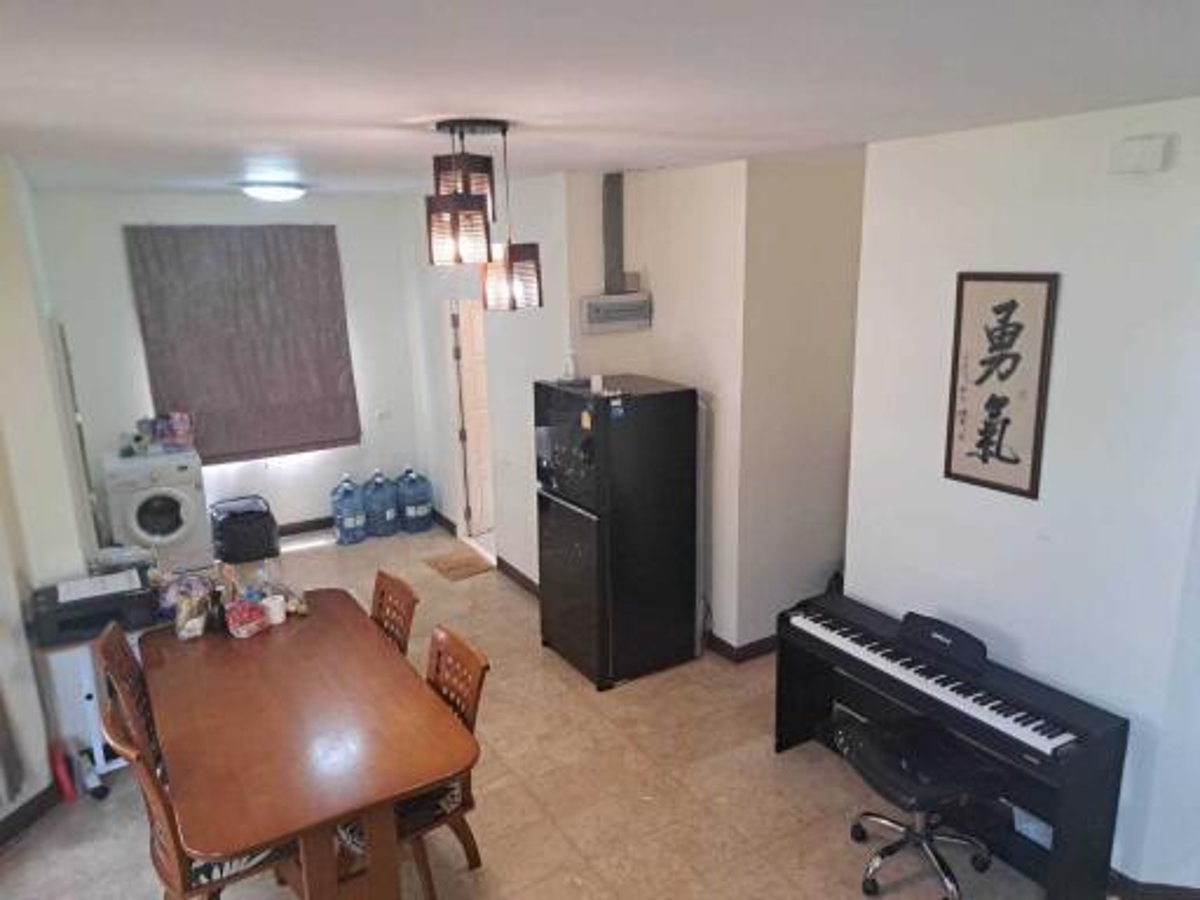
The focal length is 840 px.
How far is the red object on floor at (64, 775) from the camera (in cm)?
354.9
